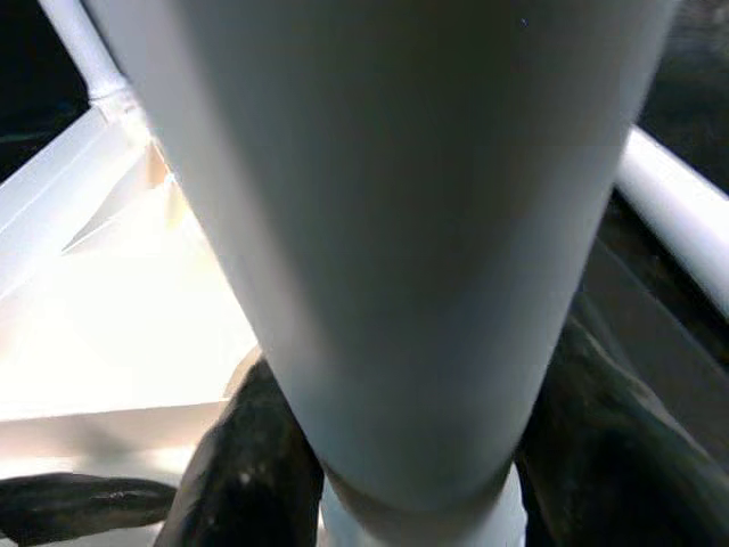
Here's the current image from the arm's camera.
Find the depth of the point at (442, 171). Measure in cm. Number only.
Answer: 4.0
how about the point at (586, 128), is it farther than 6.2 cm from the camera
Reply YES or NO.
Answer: NO.
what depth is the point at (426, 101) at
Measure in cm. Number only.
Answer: 3.7
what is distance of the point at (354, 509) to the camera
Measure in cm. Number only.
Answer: 7.0
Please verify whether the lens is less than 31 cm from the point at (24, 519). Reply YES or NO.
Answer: YES.
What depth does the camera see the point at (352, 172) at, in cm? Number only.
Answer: 4.0
